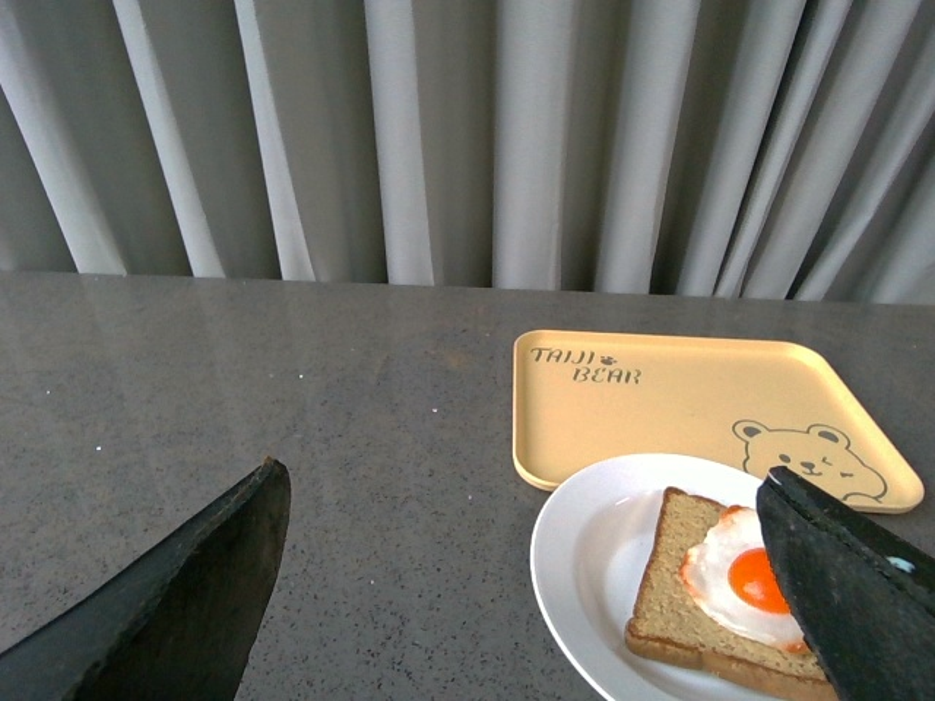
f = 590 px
Is the plate at column 595, row 525 on the left or right of the gripper as seen in the photo?
(A) right
(B) left
A

In the direction the gripper is pointing, how far off is the plate at column 595, row 525?
(A) 0.09 m
(B) 0.06 m
(C) 0.13 m
(D) 0.20 m
D

Need the vertical delta between the gripper's pointing axis and the plate at column 595, row 525 in gripper coordinates.
(A) down by 0.22 m
(B) up by 0.22 m
A

